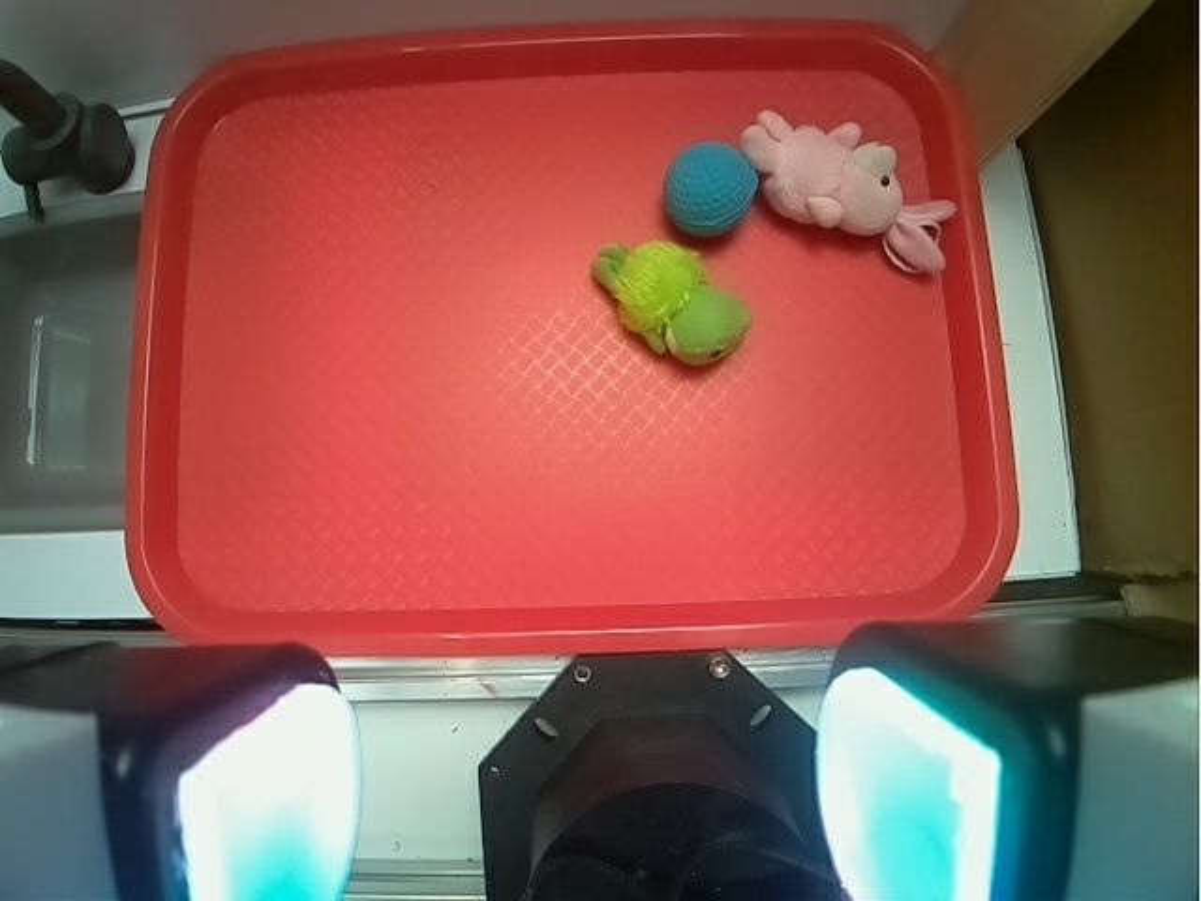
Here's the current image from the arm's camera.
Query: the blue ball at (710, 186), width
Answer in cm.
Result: 4.1 cm.
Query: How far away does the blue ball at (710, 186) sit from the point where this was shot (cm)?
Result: 27.0 cm.
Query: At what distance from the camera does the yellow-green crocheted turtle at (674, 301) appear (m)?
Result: 0.269 m.
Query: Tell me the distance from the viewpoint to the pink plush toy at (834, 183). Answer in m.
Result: 0.272 m.
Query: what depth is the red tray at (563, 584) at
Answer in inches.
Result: 11.2 in.
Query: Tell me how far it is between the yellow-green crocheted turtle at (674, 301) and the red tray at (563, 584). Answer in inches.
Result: 5.4 in.
